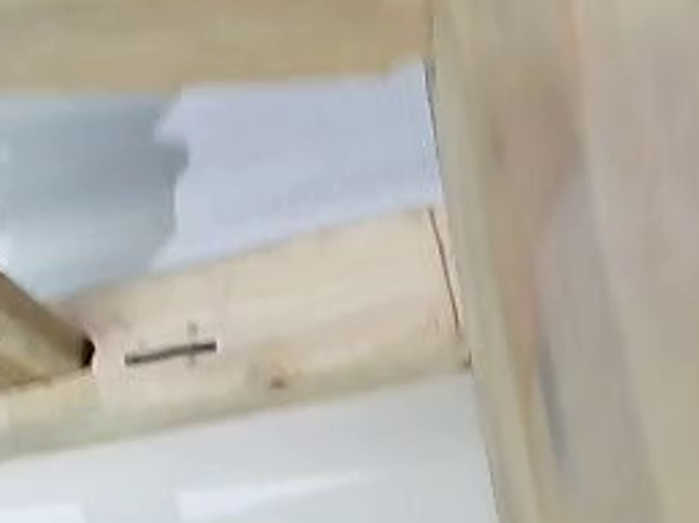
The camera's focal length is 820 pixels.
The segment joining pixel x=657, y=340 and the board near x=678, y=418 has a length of 5 millimeters.
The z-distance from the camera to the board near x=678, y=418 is 48 millimeters.
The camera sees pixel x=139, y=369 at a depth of 231 millimeters.
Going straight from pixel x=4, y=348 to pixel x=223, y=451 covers 63 millimeters.
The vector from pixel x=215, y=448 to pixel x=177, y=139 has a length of 104 millimeters.
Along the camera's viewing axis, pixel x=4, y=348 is 217 millimeters out.
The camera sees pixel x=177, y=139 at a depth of 270 millimeters.
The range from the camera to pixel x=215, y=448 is 214 millimeters.
